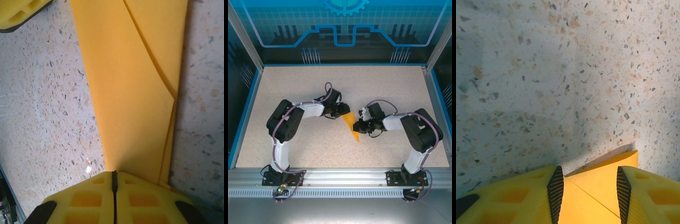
Prompt: How big is the gap between the gripper tips and the creased paper at (596, 188)?
Response: 0.025 m

